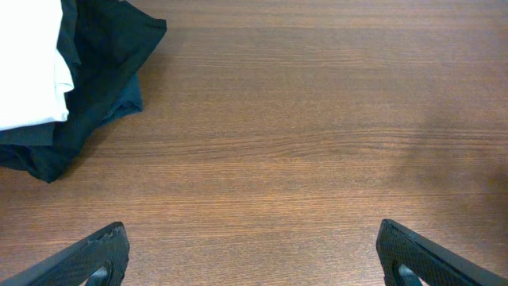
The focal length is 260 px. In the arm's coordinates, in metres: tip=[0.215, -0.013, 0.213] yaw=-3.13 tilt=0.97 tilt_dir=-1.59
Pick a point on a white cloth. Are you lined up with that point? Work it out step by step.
White cloth: pixel (36, 78)
Where the gripper would land, going straight down: (243, 269)
Error right in the picture ≈ -0.228 m
Error up in the picture ≈ 0.173 m
Picture right, in the arm's axes = (cos(yaw), sin(yaw)) = (cos(-3.13), sin(-3.13)) = (-1.000, -0.012)
Picture up, in the arm's axes = (-sin(yaw), cos(yaw)) = (0.012, -1.000)
Move = error right × picture right + error up × picture up = -0.228 × (-1.000, -0.012) + 0.173 × (0.012, -1.000) = (0.230, -0.170) m
Goal = tip + move = (0.215, -0.013) + (0.230, -0.170) = (0.445, -0.183) m
Distance to move = √(0.230² + (-0.170)²) = 0.286 m
Lined up (within 0.02 m)? 0.286 ≥ 0.02, so no
